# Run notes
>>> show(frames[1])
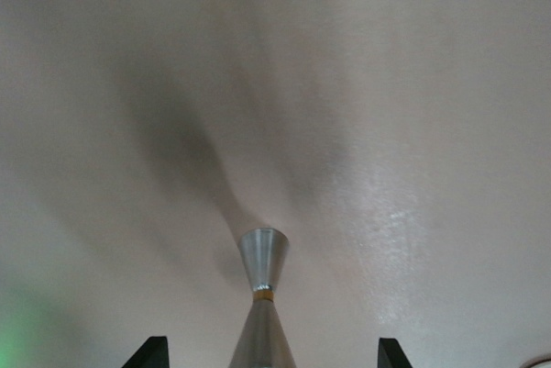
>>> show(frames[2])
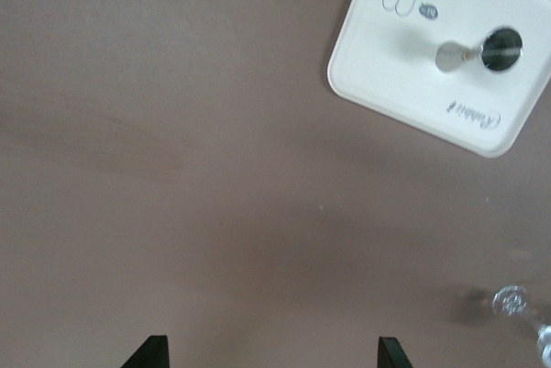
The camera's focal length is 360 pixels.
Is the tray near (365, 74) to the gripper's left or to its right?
Right.

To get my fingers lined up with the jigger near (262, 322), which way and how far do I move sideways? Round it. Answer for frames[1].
Left by 0.01 m.

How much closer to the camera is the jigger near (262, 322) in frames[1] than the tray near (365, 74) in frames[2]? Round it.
0.27 m.

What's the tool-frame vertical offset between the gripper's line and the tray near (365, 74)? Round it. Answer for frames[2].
Up by 0.24 m.

